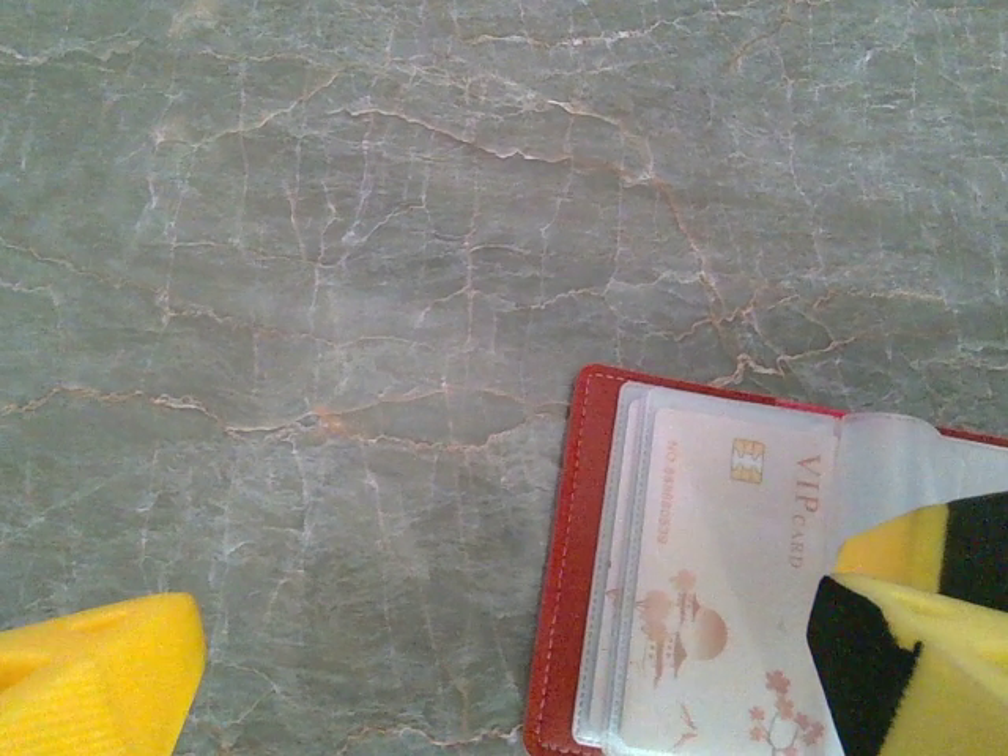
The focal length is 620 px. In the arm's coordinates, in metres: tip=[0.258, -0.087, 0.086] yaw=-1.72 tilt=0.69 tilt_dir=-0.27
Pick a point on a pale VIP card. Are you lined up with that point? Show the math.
Pale VIP card: pixel (722, 681)
Going straight down, the gripper lands at: (481, 571)
Error right in the picture ≈ 0.060 m
Error up in the picture ≈ -0.027 m
Picture right, in the arm's axes = (cos(yaw), sin(yaw)) = (cos(-1.72), sin(-1.72)) = (-0.149, -0.989)
Picture up, in the arm's axes = (-sin(yaw), cos(yaw)) = (0.989, -0.149)
Move = error right × picture right + error up × picture up = 0.060 × (-0.149, -0.989) + (-0.027) × (0.989, -0.149) = (-0.036, -0.055) m
Goal = tip + move = (0.258, -0.087) + (-0.036, -0.055) = (0.222, -0.142) m
Distance to move = √((-0.036)² + (-0.055)²) = 0.066 m
Lined up (within 0.02 m)? 0.066 ≥ 0.02, so no
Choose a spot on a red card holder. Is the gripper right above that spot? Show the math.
Red card holder: pixel (600, 381)
Going straight down, the gripper lands at: (481, 571)
Error right in the picture ≈ 0.034 m
Error up in the picture ≈ 0.052 m
Picture right, in the arm's axes = (cos(yaw), sin(yaw)) = (cos(-1.72), sin(-1.72)) = (-0.149, -0.989)
Picture up, in the arm's axes = (-sin(yaw), cos(yaw)) = (0.989, -0.149)
Move = error right × picture right + error up × picture up = 0.034 × (-0.149, -0.989) + 0.052 × (0.989, -0.149) = (0.046, -0.041) m
Goal = tip + move = (0.258, -0.087) + (0.046, -0.041) = (0.304, -0.128) m
Distance to move = √(0.046² + (-0.041)²) = 0.062 m
Lined up (within 0.02 m)? 0.062 ≥ 0.02, so no
